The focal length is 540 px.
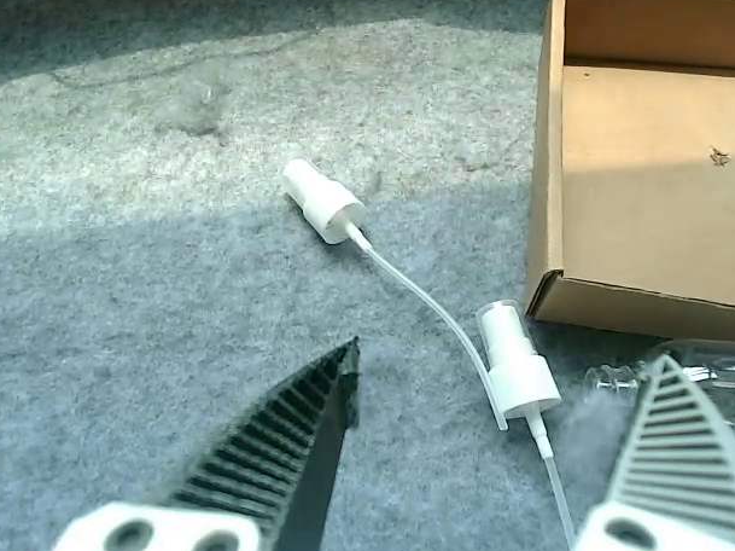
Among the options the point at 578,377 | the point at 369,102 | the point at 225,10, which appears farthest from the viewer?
the point at 225,10

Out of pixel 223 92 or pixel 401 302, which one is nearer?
pixel 401 302

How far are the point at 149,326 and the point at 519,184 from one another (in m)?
0.176

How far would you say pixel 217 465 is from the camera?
9.2cm

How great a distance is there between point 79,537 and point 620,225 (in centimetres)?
22.7

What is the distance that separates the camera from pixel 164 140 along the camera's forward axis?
0.279 meters

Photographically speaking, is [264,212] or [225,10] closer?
[264,212]

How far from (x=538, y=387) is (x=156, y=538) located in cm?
14.5

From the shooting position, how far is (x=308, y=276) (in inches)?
9.41

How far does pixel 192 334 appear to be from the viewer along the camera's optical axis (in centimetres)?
23.1

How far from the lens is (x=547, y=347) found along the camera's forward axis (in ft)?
0.710

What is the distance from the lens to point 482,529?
0.190m

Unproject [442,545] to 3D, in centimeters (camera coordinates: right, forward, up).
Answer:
(2.6, 18.9, -9.3)

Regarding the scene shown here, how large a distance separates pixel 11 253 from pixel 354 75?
188 mm

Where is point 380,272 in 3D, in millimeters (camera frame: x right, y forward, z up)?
(6, 237, 1)

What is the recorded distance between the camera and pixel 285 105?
28.4 centimetres

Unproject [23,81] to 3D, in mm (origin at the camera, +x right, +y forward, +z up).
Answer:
(-192, 306, 108)

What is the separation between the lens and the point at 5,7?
1.104ft

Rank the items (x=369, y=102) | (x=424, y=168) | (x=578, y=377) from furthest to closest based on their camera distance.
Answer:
(x=369, y=102)
(x=424, y=168)
(x=578, y=377)

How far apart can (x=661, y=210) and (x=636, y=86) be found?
0.072 metres

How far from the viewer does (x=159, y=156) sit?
0.275 metres

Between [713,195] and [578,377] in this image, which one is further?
[713,195]

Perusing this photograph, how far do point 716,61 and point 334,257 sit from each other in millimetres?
209
